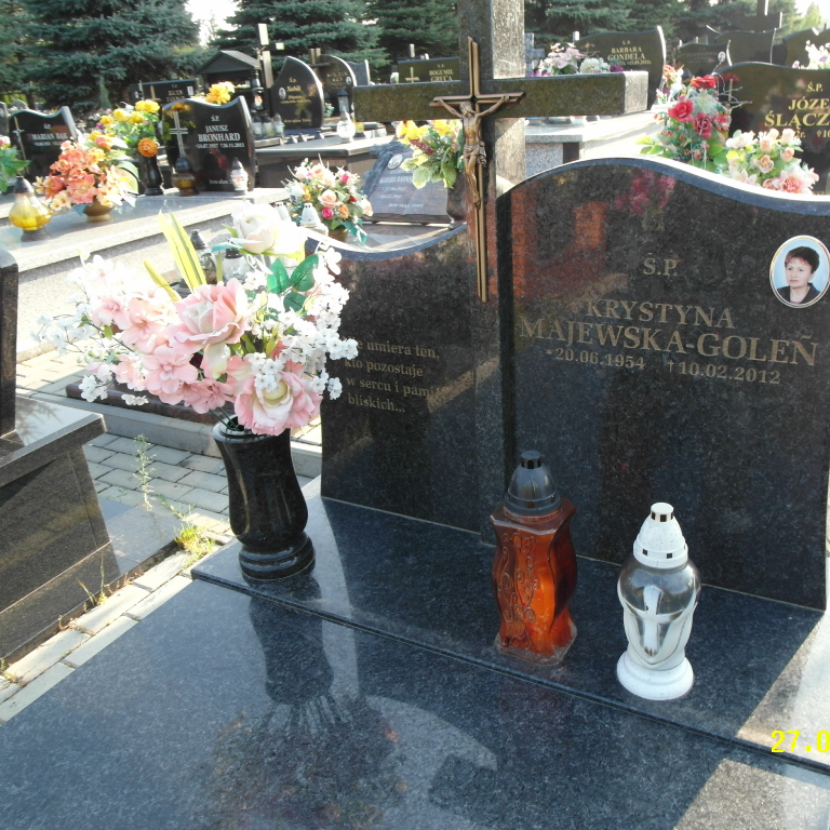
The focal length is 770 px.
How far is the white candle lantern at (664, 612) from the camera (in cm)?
113.4
